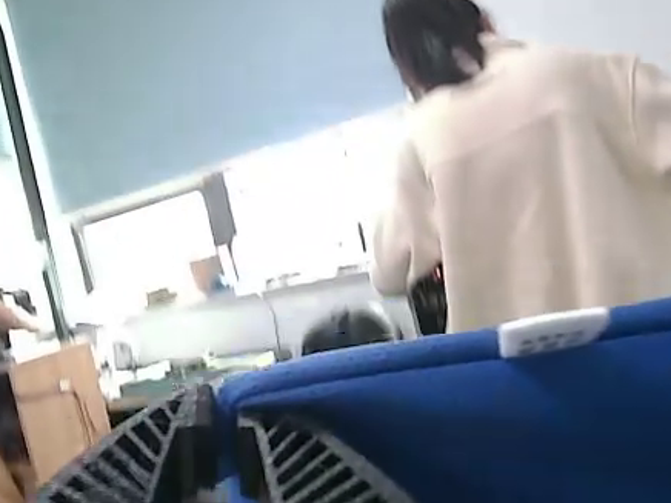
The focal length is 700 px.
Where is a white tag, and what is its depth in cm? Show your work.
Position in the image: (554, 329)
Opposite edges: (499, 343), (609, 321)
Span in the image = √((609 - 499)² + (343 - 321)²) = 112 px
Real span ≈ 2.0 cm
Depth = focal length × real span / span in the image = 700 × 2.0 / 112 = 12.5 cm
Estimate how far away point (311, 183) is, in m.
2.585
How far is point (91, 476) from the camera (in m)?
0.106
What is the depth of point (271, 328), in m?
2.642
